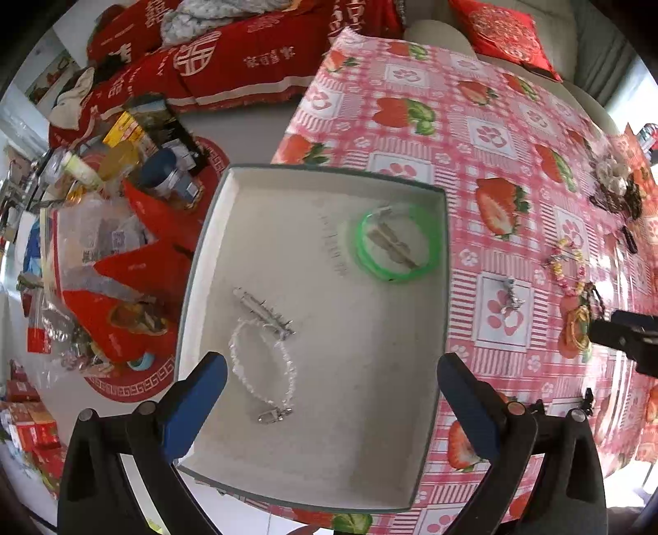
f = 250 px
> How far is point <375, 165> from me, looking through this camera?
From the lens, point <375, 165> is about 26.0 centimetres away.
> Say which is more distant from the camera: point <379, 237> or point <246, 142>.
Of point <379, 237> and point <246, 142>, the camera is farther from point <246, 142>.
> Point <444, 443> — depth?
Looking through the camera, point <444, 443> is about 18.6 centimetres away.
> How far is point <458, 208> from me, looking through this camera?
Seen from the camera, point <458, 208> lies at a depth of 24.1 centimetres.
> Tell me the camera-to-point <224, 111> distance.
Relative to the camera, point <224, 111> sits at a depth of 101.5 centimetres.
